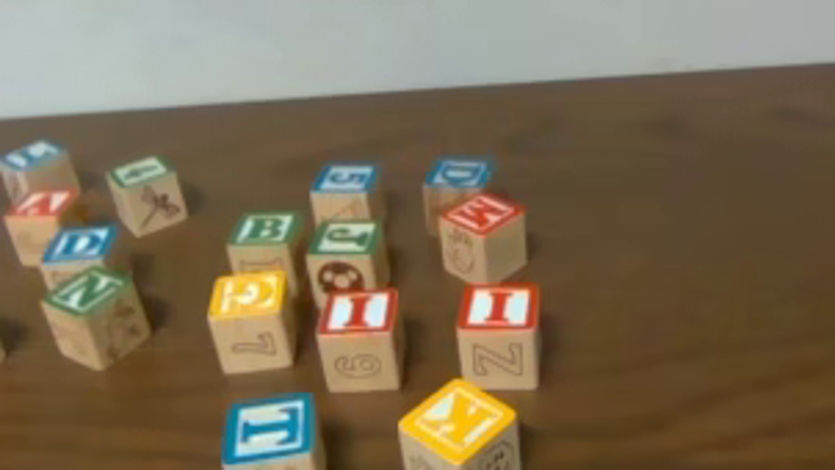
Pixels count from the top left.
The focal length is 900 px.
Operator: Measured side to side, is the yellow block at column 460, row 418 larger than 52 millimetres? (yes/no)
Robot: no
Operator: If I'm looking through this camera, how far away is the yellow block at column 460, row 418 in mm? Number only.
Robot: 305
